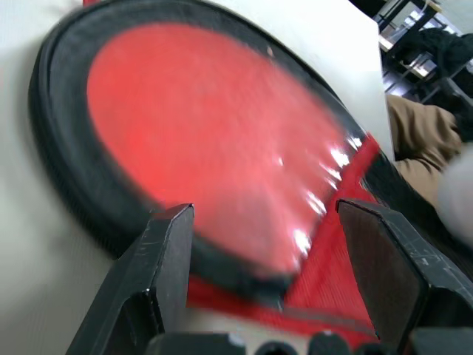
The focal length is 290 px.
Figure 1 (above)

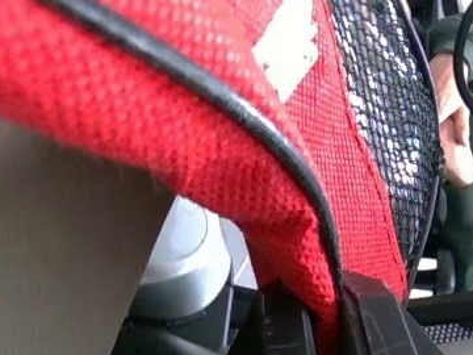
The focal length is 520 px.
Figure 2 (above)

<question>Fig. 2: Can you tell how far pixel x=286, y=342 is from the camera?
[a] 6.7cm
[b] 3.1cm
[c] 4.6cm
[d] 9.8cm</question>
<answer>[a] 6.7cm</answer>
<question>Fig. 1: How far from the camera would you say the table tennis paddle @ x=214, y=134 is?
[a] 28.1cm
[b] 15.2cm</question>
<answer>[b] 15.2cm</answer>
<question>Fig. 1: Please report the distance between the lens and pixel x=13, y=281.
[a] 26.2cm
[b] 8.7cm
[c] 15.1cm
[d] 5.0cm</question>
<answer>[b] 8.7cm</answer>
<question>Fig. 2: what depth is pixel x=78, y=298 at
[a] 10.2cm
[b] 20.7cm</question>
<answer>[a] 10.2cm</answer>
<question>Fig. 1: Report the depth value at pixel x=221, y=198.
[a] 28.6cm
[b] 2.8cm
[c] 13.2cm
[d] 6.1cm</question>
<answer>[c] 13.2cm</answer>
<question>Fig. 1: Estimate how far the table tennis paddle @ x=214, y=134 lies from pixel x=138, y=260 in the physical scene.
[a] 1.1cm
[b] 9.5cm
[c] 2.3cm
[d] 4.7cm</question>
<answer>[b] 9.5cm</answer>
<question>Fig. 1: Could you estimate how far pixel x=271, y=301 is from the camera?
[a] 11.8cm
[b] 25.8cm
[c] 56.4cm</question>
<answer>[a] 11.8cm</answer>
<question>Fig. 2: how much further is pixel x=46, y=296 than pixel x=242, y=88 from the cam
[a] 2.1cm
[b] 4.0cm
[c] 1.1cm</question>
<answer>[b] 4.0cm</answer>
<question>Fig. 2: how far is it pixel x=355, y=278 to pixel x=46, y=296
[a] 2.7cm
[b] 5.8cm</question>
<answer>[b] 5.8cm</answer>
